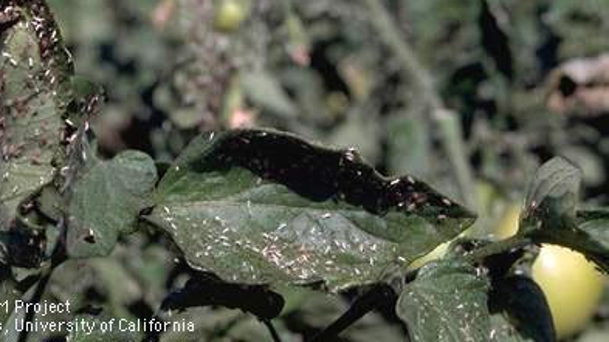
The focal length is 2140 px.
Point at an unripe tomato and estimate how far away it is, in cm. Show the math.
Location: (567, 287)
Opposite edges: (553, 245), (580, 330)
Apparent span = √((580 − 553)² + (330 − 245)²) = 89 px
Physical span ≈ 2.5 cm
Distance = focal length × physical span ÷ apparent span = 2140 × 2.5 ÷ 89 = 60.1 cm
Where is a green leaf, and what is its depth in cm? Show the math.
Location: (298, 211)
Opposite edges: (158, 195), (462, 229)
Apparent span = √((462 − 158)² + (229 − 195)²) = 306 px
Physical span ≈ 6.8 cm
Distance = focal length × physical span ÷ apparent span = 2140 × 6.8 ÷ 306 = 47.6 cm
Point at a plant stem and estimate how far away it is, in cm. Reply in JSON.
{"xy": [380, 27], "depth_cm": 74.3}
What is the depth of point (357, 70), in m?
0.814
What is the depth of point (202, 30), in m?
0.663
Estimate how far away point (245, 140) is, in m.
0.478
